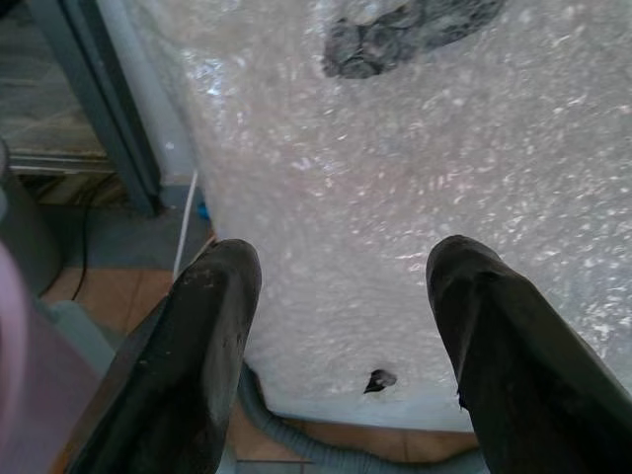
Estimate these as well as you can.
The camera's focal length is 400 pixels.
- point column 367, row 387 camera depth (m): 0.291
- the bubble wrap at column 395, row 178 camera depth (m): 0.164
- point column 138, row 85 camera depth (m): 0.768
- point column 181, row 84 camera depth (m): 0.167
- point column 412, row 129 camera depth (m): 0.148
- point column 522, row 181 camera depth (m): 0.159
